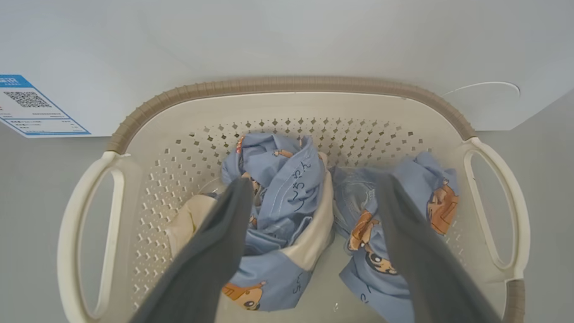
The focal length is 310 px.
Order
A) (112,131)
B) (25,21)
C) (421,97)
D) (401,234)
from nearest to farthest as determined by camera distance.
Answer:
1. (401,234)
2. (25,21)
3. (421,97)
4. (112,131)

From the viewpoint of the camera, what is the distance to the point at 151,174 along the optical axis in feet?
0.871

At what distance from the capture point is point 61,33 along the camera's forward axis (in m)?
0.203

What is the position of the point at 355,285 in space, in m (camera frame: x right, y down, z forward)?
(0.053, 0.096, 0.250)

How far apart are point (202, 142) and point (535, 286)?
0.385 m

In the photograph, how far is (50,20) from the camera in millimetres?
193

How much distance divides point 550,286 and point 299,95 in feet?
1.149

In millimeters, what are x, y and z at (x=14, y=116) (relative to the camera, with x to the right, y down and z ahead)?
(-246, -41, 301)

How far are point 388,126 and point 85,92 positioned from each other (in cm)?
26.4

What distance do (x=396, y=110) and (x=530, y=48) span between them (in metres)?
0.118

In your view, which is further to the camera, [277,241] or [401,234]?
[277,241]

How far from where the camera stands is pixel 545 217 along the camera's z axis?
357mm

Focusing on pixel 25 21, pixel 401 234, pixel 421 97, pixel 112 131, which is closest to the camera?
pixel 401 234

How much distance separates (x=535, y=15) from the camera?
0.190 metres

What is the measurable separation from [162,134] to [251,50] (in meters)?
0.099

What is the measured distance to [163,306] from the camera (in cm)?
6.9

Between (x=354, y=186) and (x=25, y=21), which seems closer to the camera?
(x=25, y=21)

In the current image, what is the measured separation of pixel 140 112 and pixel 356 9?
0.169 metres

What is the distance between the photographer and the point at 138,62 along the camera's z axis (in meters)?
0.234

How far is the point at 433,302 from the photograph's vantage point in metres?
0.066

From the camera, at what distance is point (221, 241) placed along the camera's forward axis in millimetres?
85

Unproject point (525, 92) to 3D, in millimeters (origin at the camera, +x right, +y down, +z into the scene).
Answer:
(244, -69, 291)
